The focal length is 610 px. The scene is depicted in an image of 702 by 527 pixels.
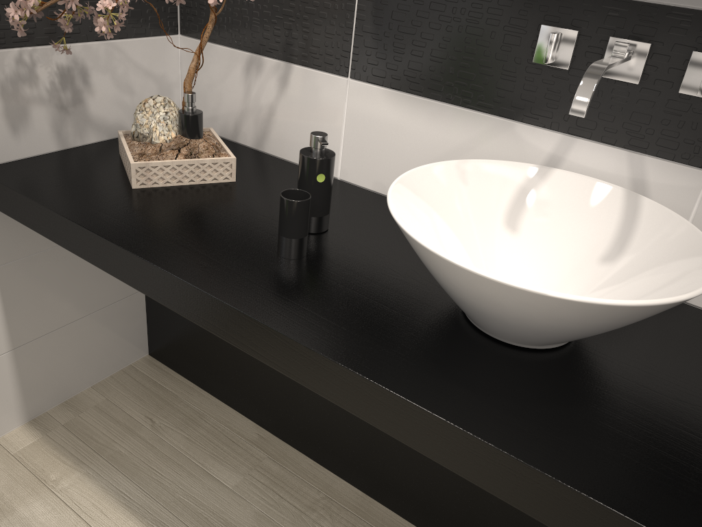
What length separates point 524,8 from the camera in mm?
1271

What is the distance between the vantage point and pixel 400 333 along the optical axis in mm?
1074

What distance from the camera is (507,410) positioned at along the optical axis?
923 millimetres

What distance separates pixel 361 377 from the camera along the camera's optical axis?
96 cm

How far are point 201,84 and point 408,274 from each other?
1023 mm

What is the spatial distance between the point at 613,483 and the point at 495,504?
2.53 feet

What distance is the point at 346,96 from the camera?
160 centimetres

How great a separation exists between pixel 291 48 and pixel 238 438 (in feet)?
3.94

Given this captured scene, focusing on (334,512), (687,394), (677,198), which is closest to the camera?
(687,394)

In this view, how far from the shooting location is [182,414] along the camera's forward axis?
200cm

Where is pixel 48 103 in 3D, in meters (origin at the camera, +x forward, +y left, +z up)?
(1.60, 0.80, 0.37)

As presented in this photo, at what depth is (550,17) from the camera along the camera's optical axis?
1.25 m

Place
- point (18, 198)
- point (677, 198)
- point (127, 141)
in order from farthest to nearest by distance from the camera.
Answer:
point (127, 141), point (18, 198), point (677, 198)

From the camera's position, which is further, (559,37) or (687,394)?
(559,37)

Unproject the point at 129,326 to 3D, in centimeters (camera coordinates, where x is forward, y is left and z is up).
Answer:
(212, 77, -29)

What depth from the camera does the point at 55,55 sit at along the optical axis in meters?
1.58

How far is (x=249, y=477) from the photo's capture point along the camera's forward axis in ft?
5.92

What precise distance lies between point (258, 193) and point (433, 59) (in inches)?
21.4

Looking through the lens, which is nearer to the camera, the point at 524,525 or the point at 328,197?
the point at 328,197

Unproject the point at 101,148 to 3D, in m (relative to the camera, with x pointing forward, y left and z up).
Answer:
(1.72, 0.71, 0.27)

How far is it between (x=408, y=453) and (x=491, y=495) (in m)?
0.24

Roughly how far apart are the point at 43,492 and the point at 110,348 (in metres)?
0.51

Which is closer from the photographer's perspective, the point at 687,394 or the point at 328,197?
the point at 687,394
